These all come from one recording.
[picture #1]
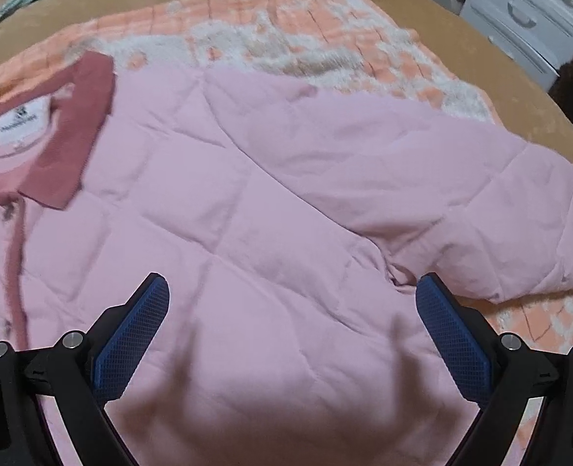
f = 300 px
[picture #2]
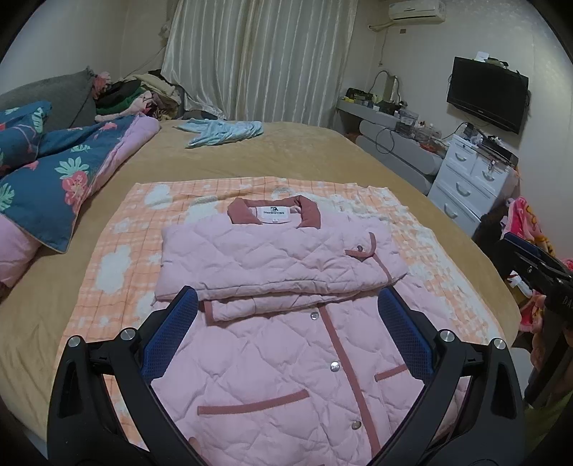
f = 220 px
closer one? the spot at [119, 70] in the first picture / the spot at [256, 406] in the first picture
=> The spot at [256, 406] in the first picture.
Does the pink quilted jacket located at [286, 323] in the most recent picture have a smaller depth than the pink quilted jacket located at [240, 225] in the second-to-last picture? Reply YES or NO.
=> NO.
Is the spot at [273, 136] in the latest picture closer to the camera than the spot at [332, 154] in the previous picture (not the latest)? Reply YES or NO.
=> NO.
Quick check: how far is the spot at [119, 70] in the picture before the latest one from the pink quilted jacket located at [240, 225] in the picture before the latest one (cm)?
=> Approx. 22.1 centimeters.
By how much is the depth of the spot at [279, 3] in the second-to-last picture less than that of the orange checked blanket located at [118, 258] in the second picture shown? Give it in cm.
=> 5.3 centimeters.
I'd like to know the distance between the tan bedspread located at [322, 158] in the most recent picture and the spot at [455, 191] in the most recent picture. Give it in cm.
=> Approx. 105.7 centimeters.
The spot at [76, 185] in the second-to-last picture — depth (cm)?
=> Approx. 17.9 centimeters.
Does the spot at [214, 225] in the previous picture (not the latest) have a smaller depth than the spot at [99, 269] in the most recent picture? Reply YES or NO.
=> YES.
